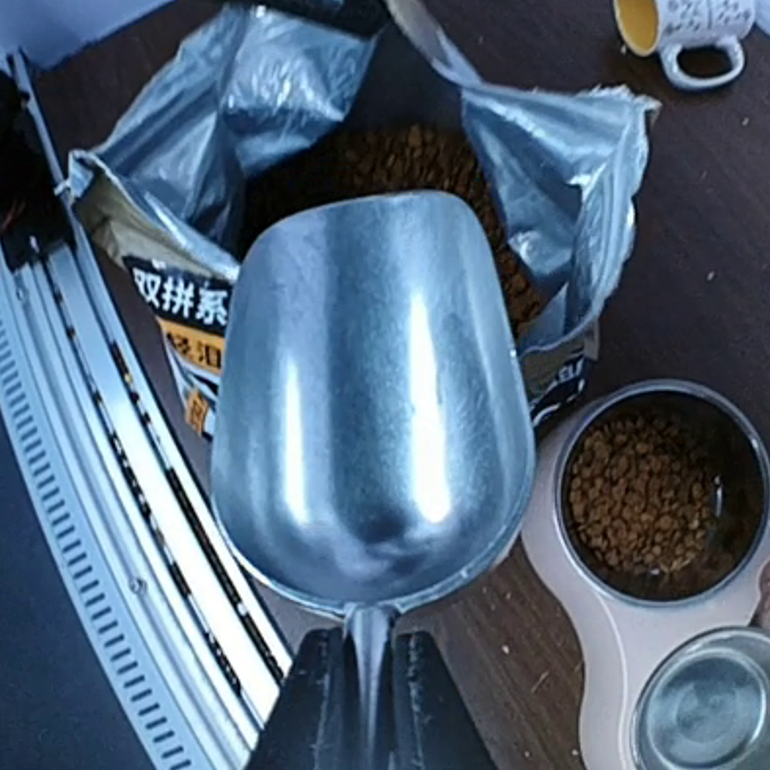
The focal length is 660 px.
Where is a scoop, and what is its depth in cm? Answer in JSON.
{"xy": [374, 454], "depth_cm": 10.2}
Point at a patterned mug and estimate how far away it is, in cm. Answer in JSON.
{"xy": [673, 4], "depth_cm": 50.5}
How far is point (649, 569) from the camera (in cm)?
36.6
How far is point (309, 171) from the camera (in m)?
0.27
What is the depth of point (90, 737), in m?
0.37
